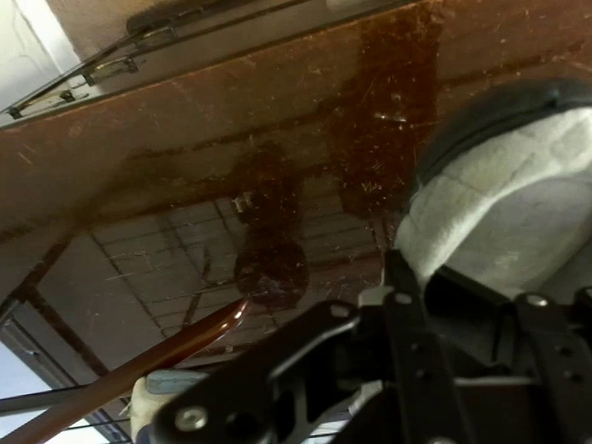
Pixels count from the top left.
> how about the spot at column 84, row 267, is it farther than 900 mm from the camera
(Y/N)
N
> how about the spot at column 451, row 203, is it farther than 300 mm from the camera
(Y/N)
N
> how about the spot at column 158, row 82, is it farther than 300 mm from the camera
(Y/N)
Y
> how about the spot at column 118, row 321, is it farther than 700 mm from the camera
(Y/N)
N
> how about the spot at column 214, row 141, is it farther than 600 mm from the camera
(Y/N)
N
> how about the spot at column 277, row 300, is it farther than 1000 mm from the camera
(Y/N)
N
